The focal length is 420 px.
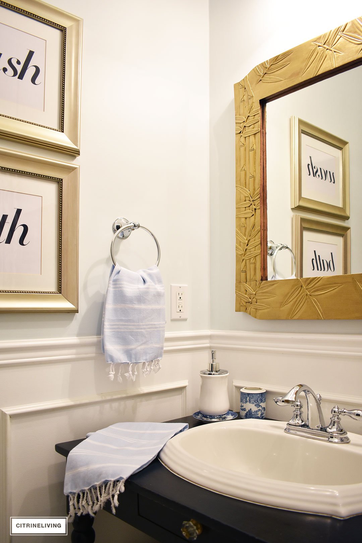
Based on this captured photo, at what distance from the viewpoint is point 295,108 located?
1.23 metres

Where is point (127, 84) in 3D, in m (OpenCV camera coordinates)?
(-0.17, -0.58, 1.30)

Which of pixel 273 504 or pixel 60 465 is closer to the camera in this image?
pixel 273 504

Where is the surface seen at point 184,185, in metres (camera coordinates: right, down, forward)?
(0.01, -0.29, 1.44)

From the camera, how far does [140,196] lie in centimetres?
131

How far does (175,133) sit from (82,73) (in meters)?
0.36

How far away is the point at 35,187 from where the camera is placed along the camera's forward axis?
1.07 metres

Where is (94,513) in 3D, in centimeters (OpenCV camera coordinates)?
(-18, 50, 87)

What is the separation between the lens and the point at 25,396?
103 centimetres

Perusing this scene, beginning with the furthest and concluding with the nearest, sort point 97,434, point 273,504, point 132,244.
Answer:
point 132,244
point 97,434
point 273,504

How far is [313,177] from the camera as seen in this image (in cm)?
117

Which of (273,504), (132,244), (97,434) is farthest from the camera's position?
(132,244)

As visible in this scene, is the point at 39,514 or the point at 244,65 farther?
the point at 244,65

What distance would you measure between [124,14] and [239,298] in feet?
3.14

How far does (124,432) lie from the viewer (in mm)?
1051

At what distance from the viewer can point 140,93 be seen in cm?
134

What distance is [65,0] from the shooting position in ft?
3.80

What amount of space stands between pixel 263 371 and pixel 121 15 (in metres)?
1.18

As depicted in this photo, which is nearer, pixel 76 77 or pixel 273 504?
pixel 273 504

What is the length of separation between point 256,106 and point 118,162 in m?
0.47

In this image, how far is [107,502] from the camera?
2.96 ft

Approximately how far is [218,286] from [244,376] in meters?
0.32

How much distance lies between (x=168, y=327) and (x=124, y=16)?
0.98 meters
